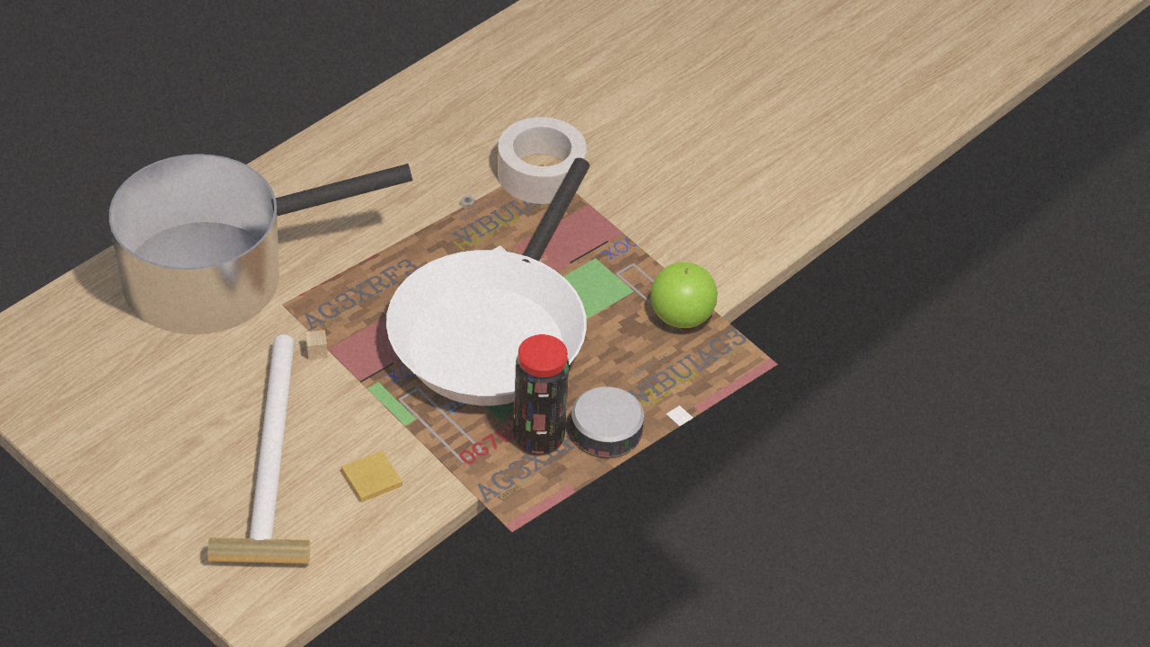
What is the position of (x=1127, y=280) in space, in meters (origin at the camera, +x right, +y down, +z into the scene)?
(0.963, -0.074, 3.882)

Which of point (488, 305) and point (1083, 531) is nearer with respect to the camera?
point (488, 305)

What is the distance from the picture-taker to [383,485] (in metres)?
2.54

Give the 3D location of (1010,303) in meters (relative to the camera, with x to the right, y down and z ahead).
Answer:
(0.749, -0.035, 3.832)

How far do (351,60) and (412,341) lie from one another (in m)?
1.60

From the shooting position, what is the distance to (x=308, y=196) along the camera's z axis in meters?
2.70

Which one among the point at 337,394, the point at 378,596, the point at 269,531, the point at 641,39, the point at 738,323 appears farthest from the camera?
the point at 738,323

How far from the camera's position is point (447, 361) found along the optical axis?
8.787ft

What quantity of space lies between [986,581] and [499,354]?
108.9cm

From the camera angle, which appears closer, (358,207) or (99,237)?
(358,207)

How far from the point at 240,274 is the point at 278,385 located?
0.478 feet

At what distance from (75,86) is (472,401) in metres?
1.77

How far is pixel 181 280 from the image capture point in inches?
103.41

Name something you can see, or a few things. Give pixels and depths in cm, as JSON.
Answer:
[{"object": "jar", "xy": [541, 394], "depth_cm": 250.8}, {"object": "can", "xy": [606, 421], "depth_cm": 258.3}]

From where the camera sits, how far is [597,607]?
335.7 centimetres

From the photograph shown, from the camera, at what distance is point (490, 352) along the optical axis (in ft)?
8.83

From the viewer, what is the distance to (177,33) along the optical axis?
4227 millimetres

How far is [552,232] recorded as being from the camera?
2775 mm
